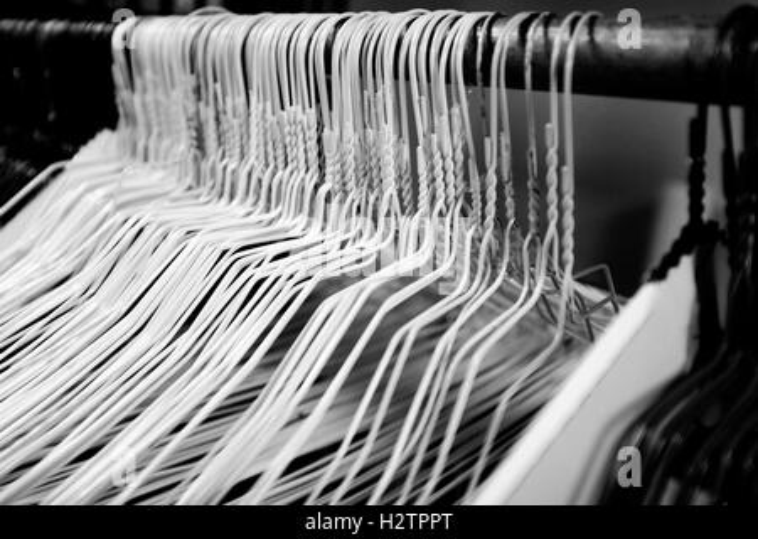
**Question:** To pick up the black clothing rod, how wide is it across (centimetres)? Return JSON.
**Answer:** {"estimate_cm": 3.3}

